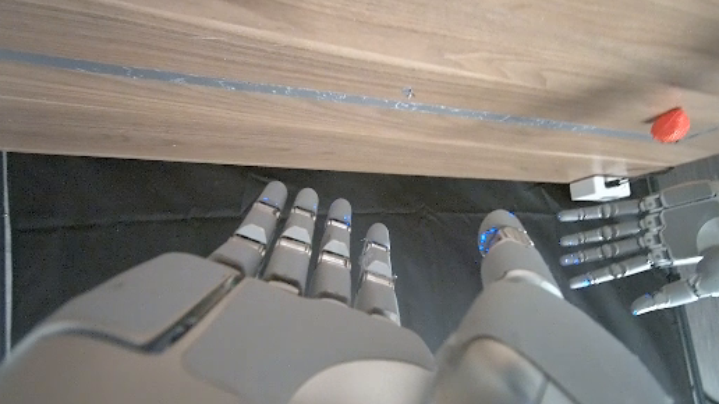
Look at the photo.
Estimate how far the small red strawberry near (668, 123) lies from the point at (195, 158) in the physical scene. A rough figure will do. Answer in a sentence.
It comes to 767 millimetres.
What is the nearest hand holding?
Nothing
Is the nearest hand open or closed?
Open
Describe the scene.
A grey robotic hand with blue-lit fingertips reaches out in the foreground, and a second robotic hand is visible at the right. Beyond them is a wood-grain surface with a grey strip along it and a small red object near the right side. Dark fabric lies below the wooden surface.
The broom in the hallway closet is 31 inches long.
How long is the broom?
31 inches
